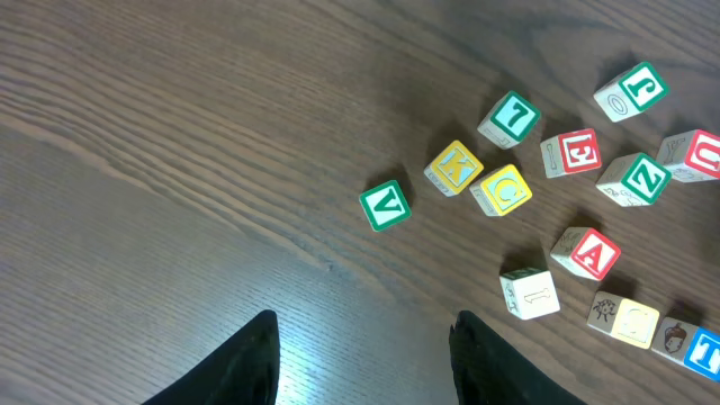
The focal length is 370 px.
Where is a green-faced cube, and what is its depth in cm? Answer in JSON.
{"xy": [384, 201], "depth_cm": 26.9}
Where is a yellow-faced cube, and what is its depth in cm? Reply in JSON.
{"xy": [501, 191], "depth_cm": 27.0}
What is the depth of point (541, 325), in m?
0.296
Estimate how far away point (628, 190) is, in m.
0.274
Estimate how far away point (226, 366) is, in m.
0.065
